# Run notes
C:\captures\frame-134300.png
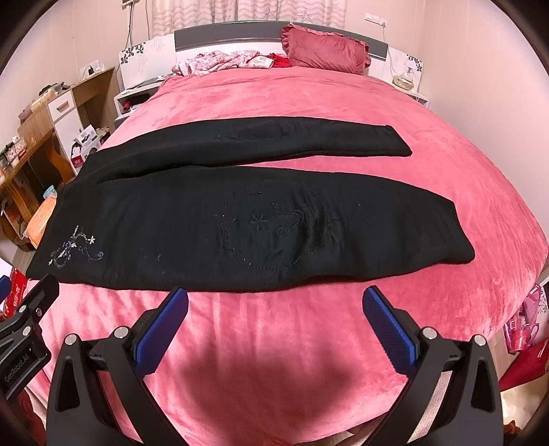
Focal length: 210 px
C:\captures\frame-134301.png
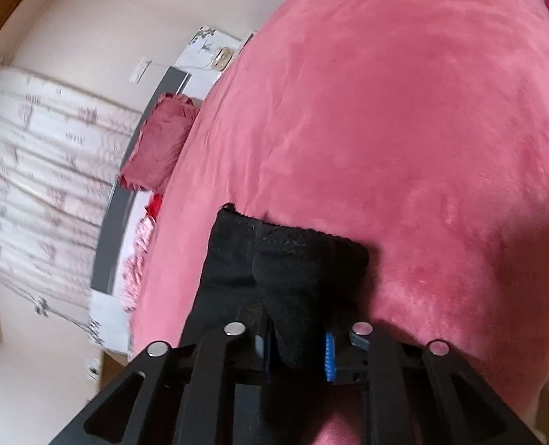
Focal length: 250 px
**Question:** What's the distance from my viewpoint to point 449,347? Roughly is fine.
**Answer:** roughly 0.06 m

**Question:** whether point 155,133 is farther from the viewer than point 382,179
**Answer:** yes

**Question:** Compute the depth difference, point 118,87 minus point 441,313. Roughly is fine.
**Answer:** roughly 1.44 m

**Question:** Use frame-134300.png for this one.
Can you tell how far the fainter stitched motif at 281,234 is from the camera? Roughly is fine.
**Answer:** roughly 0.24 m

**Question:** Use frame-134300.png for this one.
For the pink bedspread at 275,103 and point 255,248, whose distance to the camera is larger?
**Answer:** the pink bedspread at 275,103

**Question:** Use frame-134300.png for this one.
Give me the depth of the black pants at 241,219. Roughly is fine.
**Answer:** roughly 0.26 m

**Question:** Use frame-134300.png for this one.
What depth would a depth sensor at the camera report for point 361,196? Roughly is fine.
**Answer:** roughly 0.28 m

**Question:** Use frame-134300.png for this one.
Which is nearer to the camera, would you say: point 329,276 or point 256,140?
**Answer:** point 329,276

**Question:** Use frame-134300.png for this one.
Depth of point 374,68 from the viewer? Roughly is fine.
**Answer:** roughly 1.36 m

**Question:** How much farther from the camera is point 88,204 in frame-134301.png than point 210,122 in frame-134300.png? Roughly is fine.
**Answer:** 1.13 m

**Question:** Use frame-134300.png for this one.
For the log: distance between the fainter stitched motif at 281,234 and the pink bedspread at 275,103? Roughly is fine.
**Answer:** roughly 0.49 m

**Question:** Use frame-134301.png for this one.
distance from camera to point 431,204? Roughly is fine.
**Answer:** roughly 0.09 m

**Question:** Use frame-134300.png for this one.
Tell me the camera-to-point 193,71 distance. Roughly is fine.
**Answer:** roughly 0.99 m

